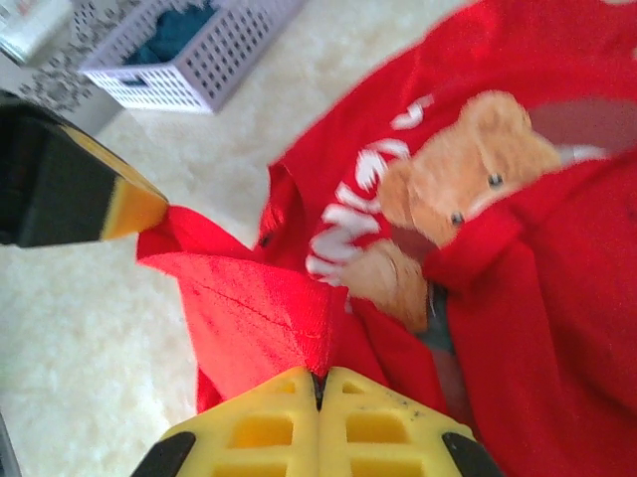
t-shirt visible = YES
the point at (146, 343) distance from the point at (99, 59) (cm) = 48.3
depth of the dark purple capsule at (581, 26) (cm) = no dark purple capsule in view
